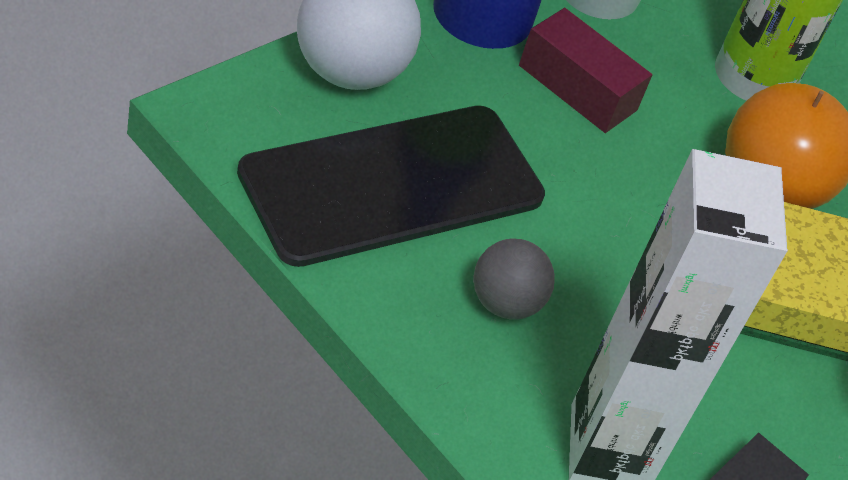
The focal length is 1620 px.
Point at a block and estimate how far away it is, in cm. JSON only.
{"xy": [585, 69], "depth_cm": 89.1}
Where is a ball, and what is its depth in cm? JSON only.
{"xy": [514, 279], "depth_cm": 77.8}
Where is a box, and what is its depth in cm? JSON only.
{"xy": [678, 316], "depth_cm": 65.3}
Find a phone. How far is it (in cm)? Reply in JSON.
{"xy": [388, 184], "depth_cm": 83.7}
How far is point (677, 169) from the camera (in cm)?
89.8
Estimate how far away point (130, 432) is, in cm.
159.7
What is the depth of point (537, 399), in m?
0.779
